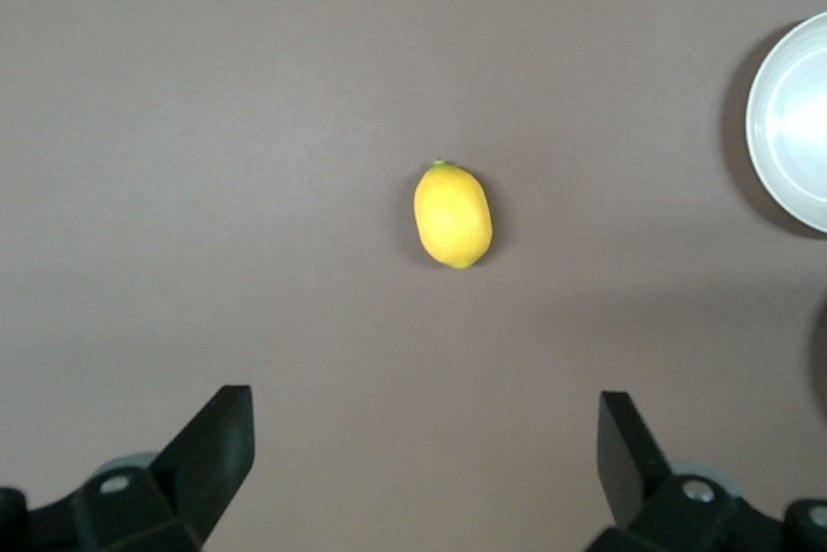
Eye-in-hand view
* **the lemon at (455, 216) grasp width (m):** 0.062
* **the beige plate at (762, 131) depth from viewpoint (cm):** 50.9
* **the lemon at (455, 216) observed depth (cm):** 46.8
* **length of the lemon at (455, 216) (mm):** 94
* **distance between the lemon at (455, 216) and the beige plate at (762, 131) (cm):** 28.0
